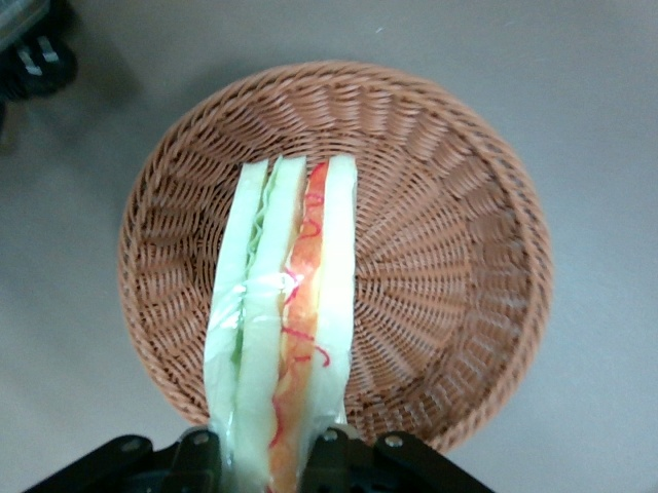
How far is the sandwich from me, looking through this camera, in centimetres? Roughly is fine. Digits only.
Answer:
12
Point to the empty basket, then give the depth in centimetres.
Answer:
(453, 256), 30 centimeters
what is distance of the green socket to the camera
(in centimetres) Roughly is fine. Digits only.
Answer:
Not in the image.
